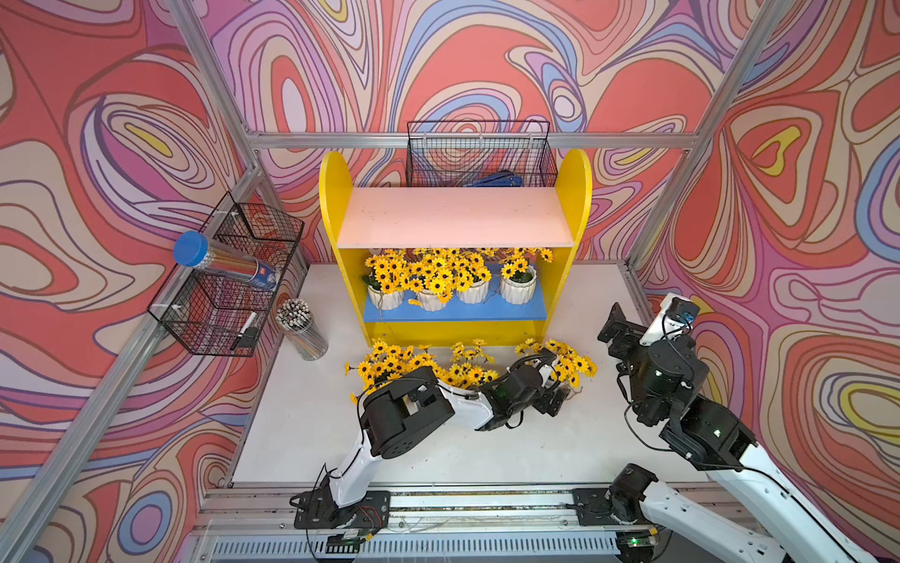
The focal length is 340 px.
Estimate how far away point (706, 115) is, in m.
0.866
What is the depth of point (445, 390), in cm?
55.6
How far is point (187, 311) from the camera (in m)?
0.678
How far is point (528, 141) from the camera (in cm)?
89.8
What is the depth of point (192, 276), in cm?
68.2
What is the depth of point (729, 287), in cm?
82.8
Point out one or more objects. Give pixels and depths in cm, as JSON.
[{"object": "blue capped pencil tube", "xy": [192, 249], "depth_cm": 63.4}, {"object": "blue object in rear basket", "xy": [504, 179], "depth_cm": 90.4}]
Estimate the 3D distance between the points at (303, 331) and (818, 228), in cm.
110.7
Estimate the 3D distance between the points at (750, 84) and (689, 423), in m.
0.810
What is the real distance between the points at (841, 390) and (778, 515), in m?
0.347
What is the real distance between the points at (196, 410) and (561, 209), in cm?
91.9
